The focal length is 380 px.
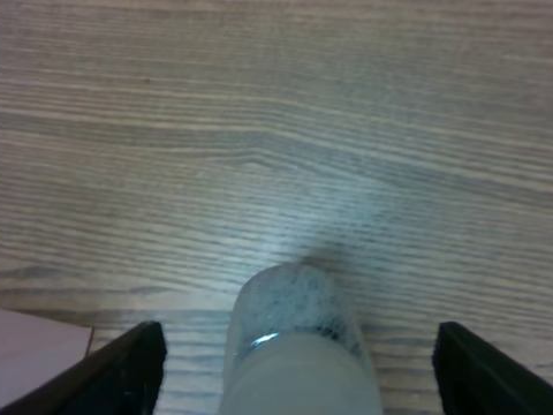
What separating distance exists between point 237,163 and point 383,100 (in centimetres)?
9.7

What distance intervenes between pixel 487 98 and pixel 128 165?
22.6cm

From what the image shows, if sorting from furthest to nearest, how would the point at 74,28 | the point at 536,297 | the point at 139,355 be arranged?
the point at 74,28 > the point at 536,297 > the point at 139,355

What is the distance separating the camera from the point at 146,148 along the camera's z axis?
240 mm

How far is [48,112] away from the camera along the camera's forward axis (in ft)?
0.824

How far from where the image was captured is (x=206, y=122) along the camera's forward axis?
0.238m

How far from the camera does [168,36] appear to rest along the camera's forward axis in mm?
250

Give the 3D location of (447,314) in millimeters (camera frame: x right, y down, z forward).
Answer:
(96, 60, 205)

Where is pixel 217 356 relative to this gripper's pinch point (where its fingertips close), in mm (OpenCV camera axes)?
(-38, 51, 121)

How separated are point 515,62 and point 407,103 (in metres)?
0.072

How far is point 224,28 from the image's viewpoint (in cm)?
24.7

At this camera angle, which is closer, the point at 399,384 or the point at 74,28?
the point at 399,384

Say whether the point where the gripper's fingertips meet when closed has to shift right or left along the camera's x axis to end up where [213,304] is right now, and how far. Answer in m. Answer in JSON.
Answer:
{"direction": "left", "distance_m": 0.041}

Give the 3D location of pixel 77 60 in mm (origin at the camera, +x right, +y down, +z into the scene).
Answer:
(-133, -99, 255)

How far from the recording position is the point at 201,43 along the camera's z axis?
0.247m

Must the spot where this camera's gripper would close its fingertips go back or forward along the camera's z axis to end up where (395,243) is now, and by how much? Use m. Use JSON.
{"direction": "forward", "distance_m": 0.119}

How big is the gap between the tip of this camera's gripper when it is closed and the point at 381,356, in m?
0.132

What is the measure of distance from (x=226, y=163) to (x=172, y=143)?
0.123ft

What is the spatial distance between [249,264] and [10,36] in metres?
0.230

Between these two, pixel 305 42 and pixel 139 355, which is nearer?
pixel 139 355

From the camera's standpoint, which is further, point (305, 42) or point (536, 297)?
point (305, 42)

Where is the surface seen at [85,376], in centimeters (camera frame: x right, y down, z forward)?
(-3.4, 3.0, 6.7)

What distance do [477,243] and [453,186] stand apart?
0.036 m

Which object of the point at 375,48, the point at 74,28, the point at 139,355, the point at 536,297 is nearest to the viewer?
the point at 139,355

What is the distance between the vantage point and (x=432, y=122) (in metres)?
0.222

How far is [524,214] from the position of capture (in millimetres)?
208

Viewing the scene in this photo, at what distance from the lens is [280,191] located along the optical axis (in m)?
0.226
